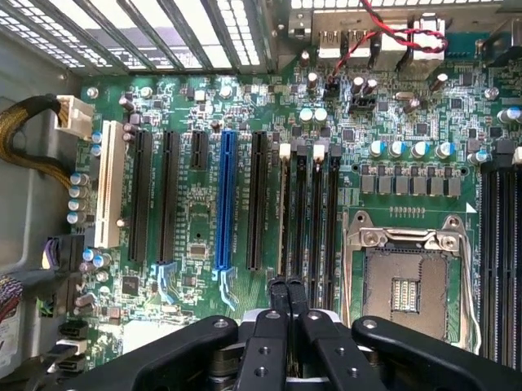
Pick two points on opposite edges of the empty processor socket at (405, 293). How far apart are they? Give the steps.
Physical size: about 4.9 cm
Endpoints: (365, 292), (446, 294)
Apparent size = sqrt((446 - 365)^2 + (294 - 292)^2) = 81 px
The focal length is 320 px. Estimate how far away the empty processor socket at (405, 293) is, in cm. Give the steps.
Distance from the camera = focal length * physical size / apparent size = 320 * 4.9 / 81 = 19.4 cm
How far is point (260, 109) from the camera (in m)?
0.218
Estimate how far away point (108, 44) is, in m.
0.192
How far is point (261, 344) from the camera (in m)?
0.087
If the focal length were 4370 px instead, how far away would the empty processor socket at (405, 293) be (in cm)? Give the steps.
Distance from the camera = focal length * physical size / apparent size = 4370 * 4.9 / 81 = 264.4 cm
